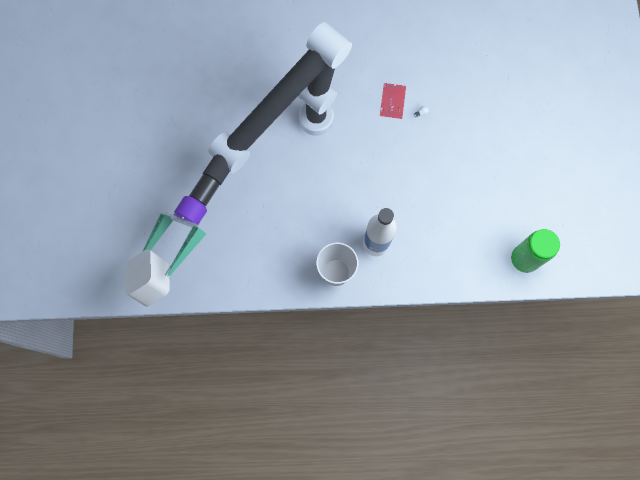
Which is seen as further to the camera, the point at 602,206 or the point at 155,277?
the point at 602,206

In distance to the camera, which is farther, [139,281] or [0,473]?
[0,473]

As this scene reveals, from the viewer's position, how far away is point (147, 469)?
7.529ft

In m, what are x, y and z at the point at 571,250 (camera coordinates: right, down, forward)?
(0.568, 0.024, 1.642)

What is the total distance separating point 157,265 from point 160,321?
95.9 centimetres

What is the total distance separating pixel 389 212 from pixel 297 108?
438 millimetres

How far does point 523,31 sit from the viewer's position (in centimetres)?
177.4

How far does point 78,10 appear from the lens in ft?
5.829

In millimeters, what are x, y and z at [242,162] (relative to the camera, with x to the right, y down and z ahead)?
(-168, -168, 1580)

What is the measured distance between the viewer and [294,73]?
1.444m

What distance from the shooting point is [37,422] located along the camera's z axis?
232.6 centimetres

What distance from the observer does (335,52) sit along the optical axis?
4.567ft

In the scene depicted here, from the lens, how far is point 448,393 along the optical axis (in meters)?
2.360

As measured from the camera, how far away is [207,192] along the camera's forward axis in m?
1.534

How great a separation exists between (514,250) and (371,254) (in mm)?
316

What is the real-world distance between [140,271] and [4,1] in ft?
2.695

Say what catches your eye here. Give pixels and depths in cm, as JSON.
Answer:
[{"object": "jar", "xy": [535, 250], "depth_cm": 148.8}, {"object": "bottle", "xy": [379, 233], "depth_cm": 147.8}]

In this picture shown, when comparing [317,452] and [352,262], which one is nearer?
[352,262]
